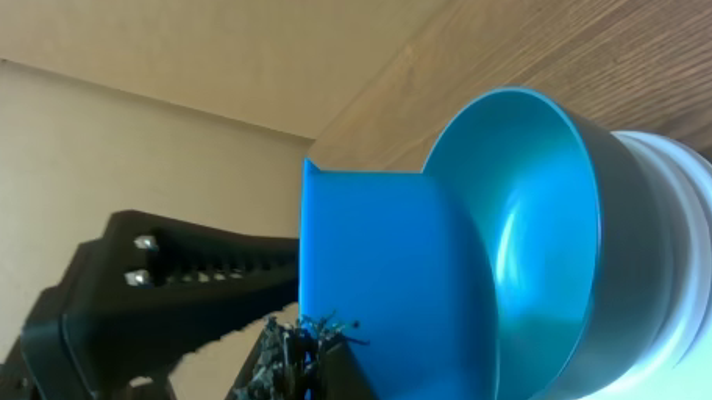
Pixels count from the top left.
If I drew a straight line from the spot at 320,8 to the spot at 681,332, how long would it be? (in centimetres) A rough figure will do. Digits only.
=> 53
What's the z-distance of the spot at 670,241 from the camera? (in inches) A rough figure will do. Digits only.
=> 9
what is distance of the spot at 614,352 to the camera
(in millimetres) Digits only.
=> 220
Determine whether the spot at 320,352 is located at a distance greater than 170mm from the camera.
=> No.
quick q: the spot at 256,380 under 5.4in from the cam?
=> Yes.
